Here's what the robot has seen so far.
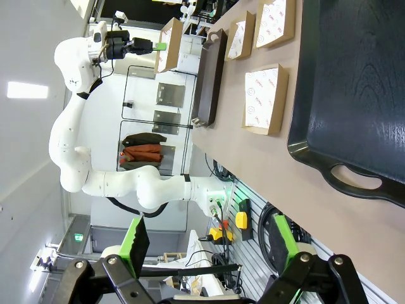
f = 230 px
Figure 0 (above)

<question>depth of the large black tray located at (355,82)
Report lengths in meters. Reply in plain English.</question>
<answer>The distance from the camera to the large black tray located at (355,82) comes out to 0.26 m.</answer>
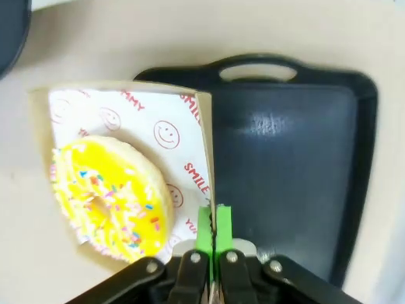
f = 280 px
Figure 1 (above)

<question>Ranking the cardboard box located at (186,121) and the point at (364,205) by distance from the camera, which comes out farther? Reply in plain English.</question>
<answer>Of the cardboard box located at (186,121) and the point at (364,205), the one sitting further away is the point at (364,205).</answer>
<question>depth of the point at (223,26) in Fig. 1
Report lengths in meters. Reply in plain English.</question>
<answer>The estimated depth of the point at (223,26) in Fig. 1 from the camera is 0.30 m.</answer>
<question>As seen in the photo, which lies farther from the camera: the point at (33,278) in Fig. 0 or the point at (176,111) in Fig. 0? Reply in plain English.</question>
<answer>In terms of distance to the camera, between the point at (33,278) in Fig. 0 and the point at (176,111) in Fig. 0 the larger belongs to the point at (176,111) in Fig. 0.</answer>
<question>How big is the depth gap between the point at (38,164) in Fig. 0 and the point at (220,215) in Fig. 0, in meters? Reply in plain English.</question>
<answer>How much farther the point at (38,164) in Fig. 0 is than the point at (220,215) in Fig. 0 from the camera: 1.66 m.</answer>
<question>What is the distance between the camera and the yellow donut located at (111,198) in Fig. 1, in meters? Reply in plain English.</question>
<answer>The depth of the yellow donut located at (111,198) in Fig. 1 is 0.15 m.</answer>
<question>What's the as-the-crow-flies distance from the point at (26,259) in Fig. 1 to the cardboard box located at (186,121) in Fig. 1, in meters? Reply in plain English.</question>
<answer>Straight-line distance, the point at (26,259) in Fig. 1 to the cardboard box located at (186,121) in Fig. 1: 0.48 m.</answer>
